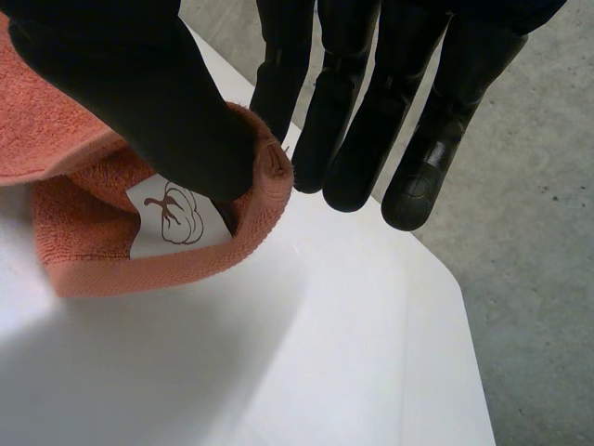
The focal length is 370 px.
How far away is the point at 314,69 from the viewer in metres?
0.655

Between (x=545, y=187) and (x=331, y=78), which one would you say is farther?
(x=545, y=187)

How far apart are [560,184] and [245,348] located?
0.612 m

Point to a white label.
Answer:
(177, 218)

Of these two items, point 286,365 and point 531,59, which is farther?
point 531,59

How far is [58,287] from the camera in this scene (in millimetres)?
169

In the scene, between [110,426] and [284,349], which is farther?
[284,349]

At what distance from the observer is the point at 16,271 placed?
0.164 m

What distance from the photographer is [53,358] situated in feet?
0.500

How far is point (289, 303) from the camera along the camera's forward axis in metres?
0.285

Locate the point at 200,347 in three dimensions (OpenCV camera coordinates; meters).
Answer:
(-0.053, 0.072, 0.205)

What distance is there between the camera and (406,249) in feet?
1.922

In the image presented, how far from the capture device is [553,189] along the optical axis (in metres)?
0.601

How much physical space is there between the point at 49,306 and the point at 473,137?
0.635 meters

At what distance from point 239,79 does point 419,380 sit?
1.884ft

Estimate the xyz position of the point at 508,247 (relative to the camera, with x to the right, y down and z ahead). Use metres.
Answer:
(0.384, 0.049, 0.652)

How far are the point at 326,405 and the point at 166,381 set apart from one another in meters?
0.112

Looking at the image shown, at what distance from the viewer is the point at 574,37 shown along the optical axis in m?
0.531
